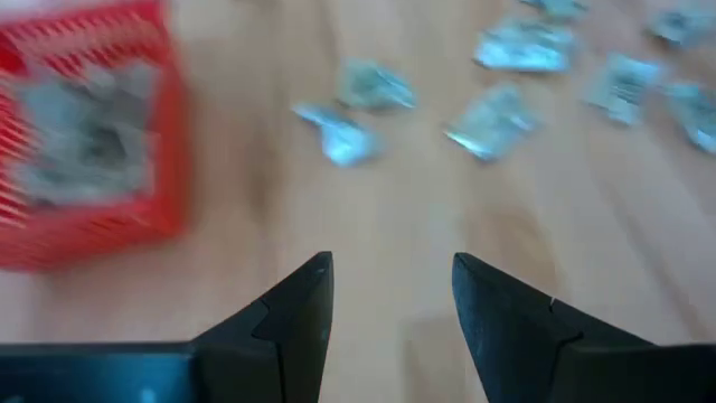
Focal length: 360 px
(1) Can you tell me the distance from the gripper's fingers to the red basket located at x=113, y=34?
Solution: Approx. 234 mm
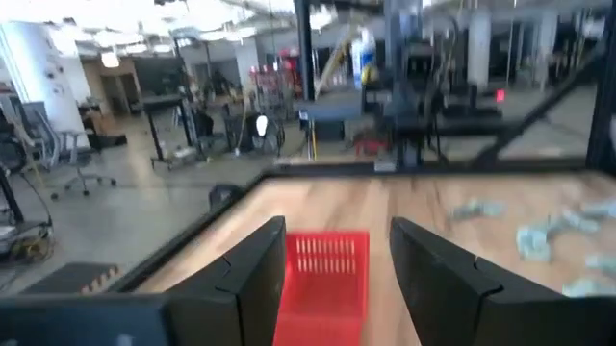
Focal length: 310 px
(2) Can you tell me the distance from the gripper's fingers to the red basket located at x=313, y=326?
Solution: Approx. 197 mm
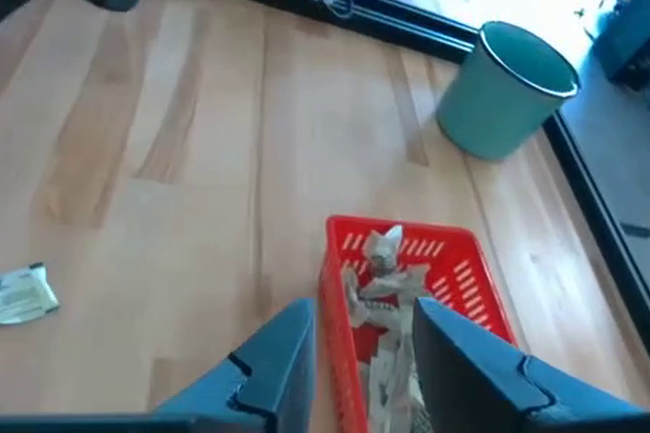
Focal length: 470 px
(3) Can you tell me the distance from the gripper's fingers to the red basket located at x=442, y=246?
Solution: Approx. 230 mm
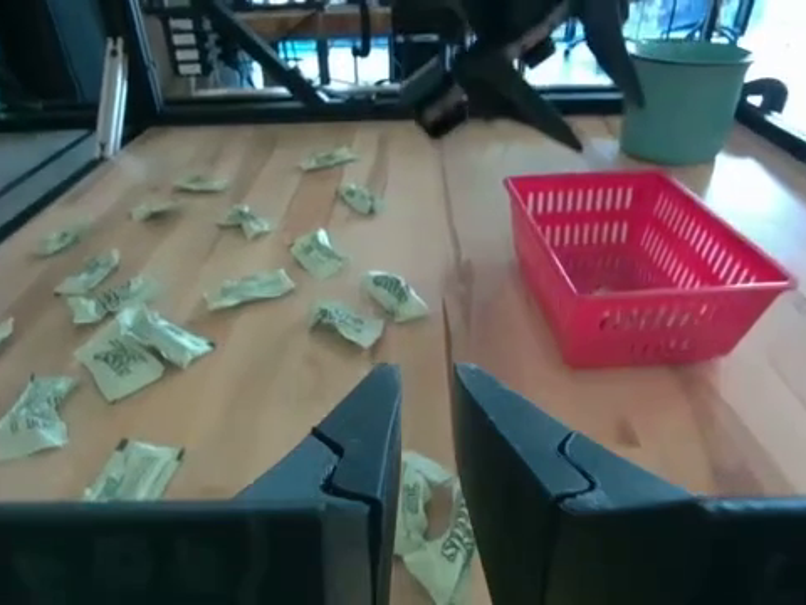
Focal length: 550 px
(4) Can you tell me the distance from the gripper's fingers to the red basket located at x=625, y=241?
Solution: Approx. 337 mm
